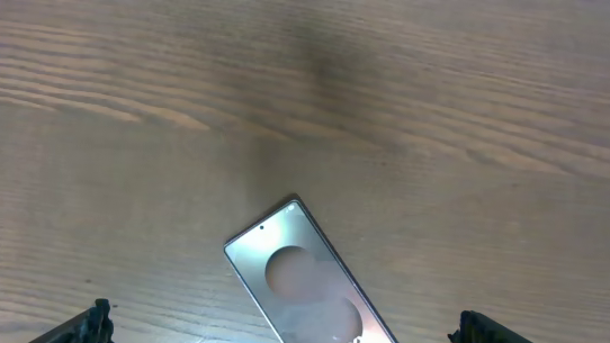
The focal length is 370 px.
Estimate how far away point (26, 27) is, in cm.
33.6
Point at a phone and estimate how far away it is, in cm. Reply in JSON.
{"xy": [332, 332], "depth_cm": 30.4}
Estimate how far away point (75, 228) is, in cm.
31.3
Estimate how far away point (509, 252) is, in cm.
33.4
